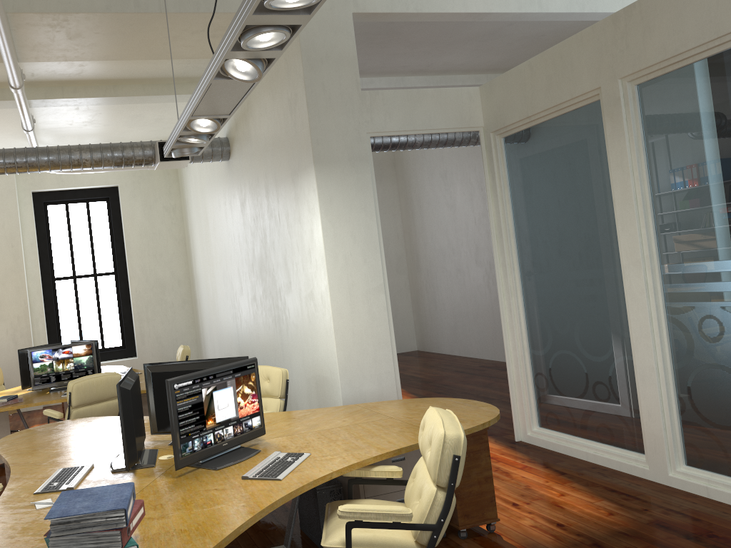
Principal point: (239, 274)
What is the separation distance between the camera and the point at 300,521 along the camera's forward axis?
4473mm

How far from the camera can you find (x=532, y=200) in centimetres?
565

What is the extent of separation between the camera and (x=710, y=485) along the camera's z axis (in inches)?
167

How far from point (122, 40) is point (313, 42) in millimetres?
1751

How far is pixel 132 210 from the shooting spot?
12.1m

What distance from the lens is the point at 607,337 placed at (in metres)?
5.01

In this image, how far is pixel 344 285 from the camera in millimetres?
5640

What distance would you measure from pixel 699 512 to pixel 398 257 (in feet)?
31.5

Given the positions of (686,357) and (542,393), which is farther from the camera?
(542,393)

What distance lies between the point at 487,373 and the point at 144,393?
18.0ft

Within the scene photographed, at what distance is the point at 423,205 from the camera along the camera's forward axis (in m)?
12.6

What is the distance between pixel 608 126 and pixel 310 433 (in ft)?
10.4

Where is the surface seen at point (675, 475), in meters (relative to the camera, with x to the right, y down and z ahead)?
(3.09, 1.43, 4.49)

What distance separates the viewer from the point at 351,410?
15.6 feet

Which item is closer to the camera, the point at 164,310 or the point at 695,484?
the point at 695,484

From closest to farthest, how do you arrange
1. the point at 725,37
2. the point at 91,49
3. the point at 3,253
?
the point at 725,37, the point at 91,49, the point at 3,253

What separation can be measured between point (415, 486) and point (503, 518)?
1.55 metres

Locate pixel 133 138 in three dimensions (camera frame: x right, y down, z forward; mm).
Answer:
(-1760, -2276, 10593)

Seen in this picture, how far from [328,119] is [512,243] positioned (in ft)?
6.89

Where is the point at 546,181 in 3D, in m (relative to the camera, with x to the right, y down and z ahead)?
(2.66, -0.80, 5.47)

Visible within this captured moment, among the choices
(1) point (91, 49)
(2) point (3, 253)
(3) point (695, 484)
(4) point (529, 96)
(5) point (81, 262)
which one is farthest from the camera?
(5) point (81, 262)

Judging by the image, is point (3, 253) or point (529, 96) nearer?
point (529, 96)

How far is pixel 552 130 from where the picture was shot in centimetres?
534
